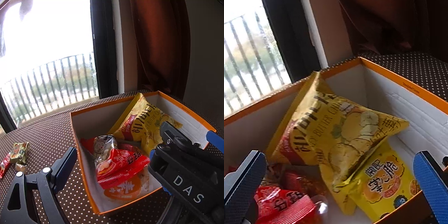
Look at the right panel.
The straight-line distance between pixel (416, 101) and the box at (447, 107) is 1.9 in.
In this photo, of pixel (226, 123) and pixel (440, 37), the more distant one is pixel (440, 37).
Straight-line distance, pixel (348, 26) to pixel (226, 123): 19.2 in.
